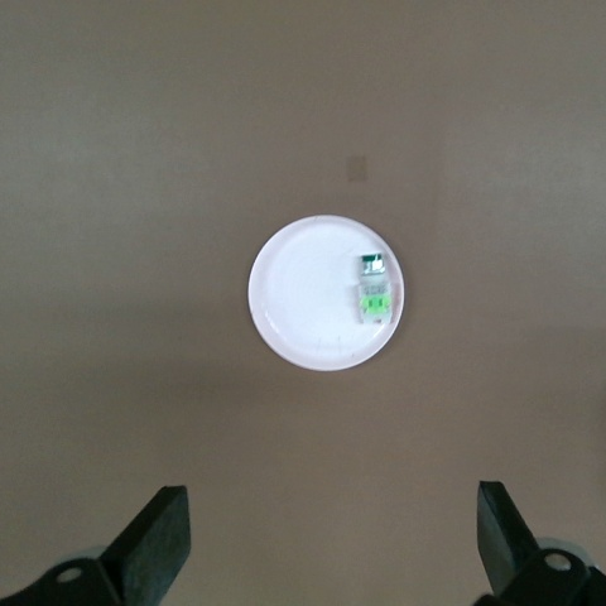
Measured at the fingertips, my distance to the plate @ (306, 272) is 44.6 centimetres.
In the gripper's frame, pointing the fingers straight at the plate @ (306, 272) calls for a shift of 6.5 centimetres to the left and 6.8 centimetres up.
